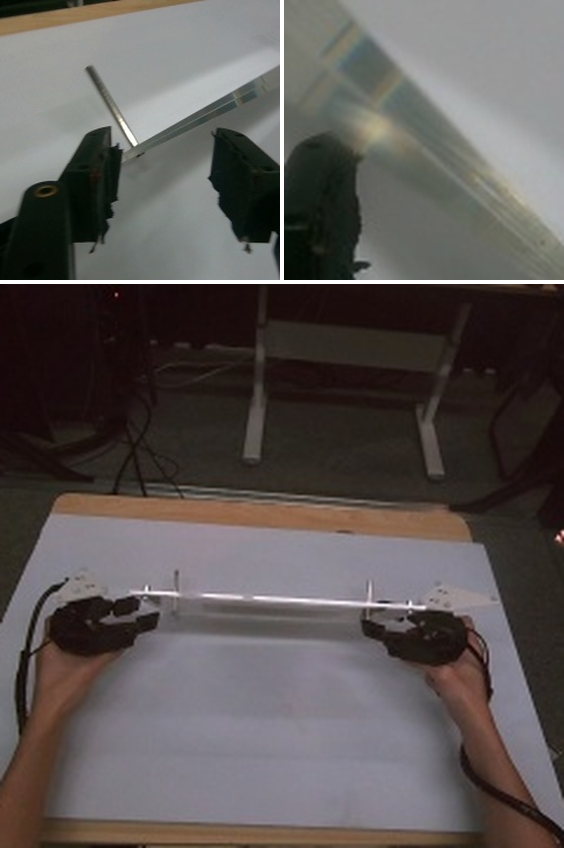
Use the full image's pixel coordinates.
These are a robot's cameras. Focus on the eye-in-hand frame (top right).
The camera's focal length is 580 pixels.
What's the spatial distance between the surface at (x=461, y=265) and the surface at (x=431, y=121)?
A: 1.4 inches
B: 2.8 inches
B
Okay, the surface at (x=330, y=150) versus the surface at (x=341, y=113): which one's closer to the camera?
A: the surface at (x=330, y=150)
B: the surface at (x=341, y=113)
A
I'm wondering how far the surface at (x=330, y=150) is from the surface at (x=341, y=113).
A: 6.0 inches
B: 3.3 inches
A
